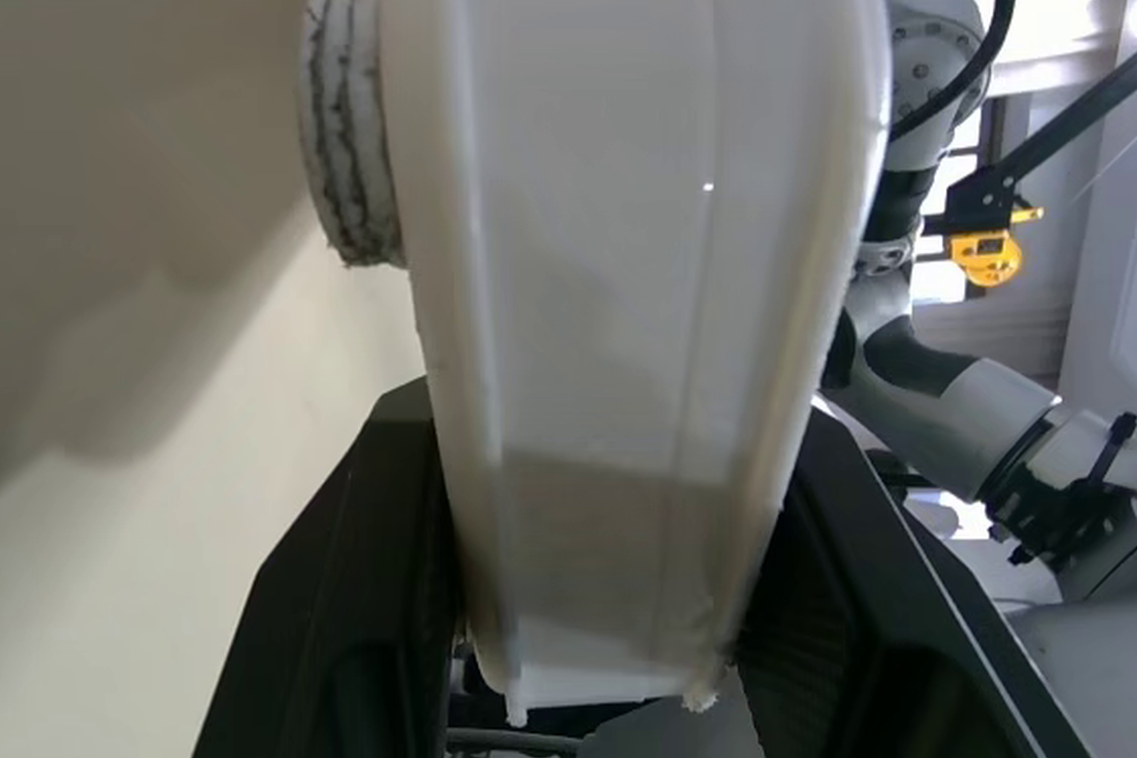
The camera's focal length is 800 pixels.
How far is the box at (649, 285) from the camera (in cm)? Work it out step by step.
Physical span ≈ 3.2 cm
Edges: (414, 285), (846, 285)
Apparent span = 846 − 414 = 432 px
Distance = focal length × physical span / apparent span = 800 × 3.2 / 432 = 5.9 cm
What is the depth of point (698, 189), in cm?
5.7
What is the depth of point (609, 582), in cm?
7.0
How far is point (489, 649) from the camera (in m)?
0.076
